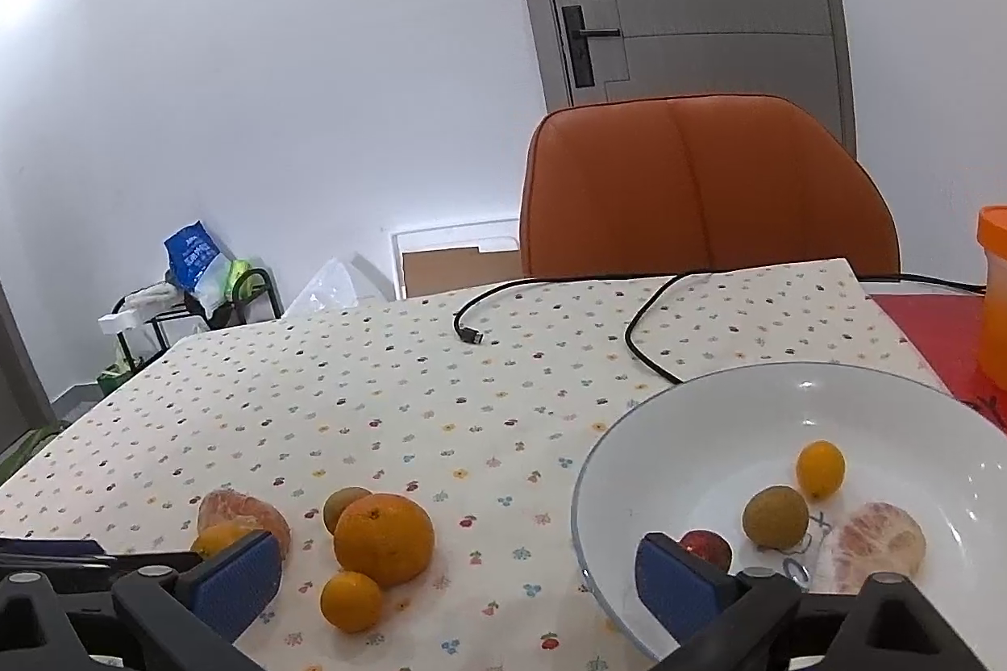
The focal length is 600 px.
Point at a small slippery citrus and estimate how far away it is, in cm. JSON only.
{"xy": [384, 535], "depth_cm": 24.4}
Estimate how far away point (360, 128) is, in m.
1.687
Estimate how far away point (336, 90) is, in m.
1.638
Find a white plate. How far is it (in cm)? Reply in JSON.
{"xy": [680, 466], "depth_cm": 26.2}
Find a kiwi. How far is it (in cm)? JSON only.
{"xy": [773, 521], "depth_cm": 21.2}
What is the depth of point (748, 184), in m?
0.626
